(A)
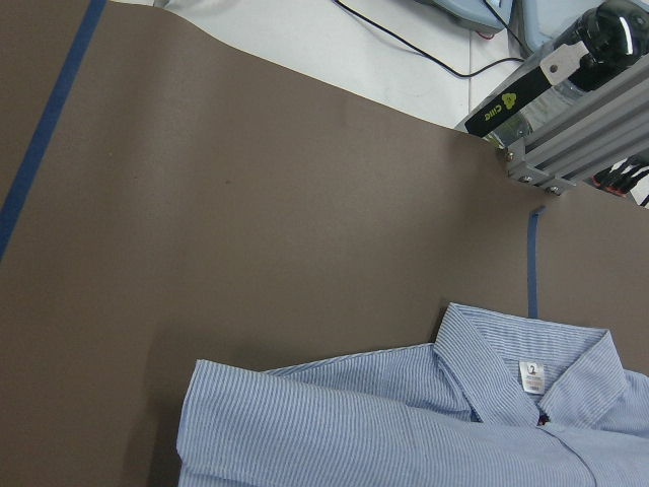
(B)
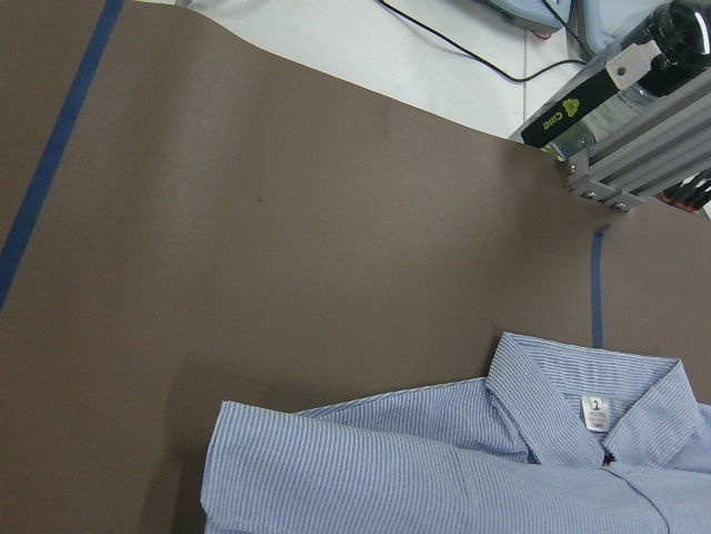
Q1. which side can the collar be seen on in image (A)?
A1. right

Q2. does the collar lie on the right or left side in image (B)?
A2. right

